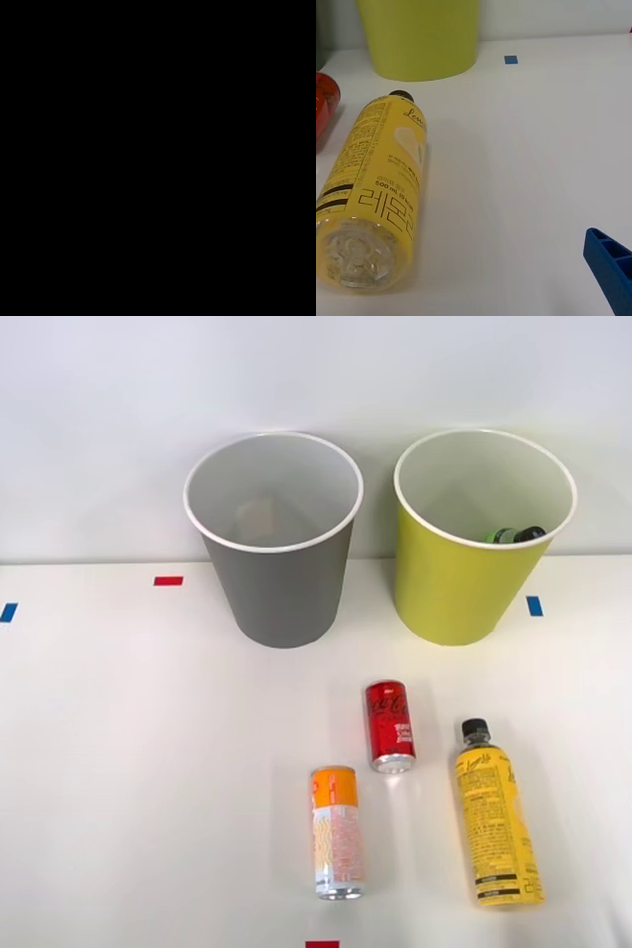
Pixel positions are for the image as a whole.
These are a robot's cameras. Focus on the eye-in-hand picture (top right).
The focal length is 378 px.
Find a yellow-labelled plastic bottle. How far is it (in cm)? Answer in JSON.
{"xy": [376, 186], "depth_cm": 21.7}
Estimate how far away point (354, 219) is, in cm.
19.6
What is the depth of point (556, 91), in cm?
46.6
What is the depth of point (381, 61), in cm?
52.7
